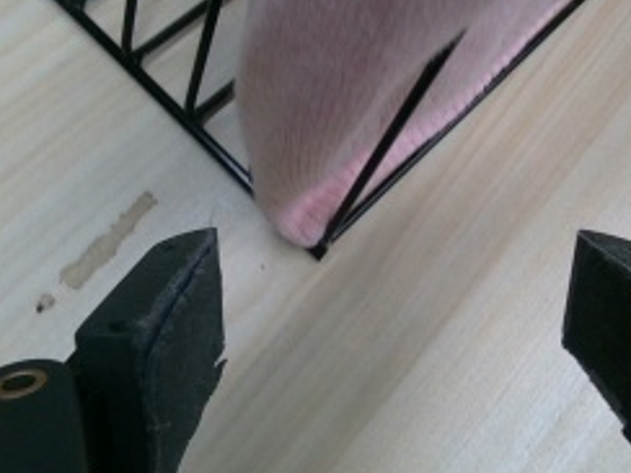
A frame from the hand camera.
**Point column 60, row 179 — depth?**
192 mm.

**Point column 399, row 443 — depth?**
170 mm.

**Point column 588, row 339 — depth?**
92 mm.

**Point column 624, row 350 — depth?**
82 mm.

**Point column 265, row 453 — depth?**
169 mm.

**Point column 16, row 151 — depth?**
195 mm.

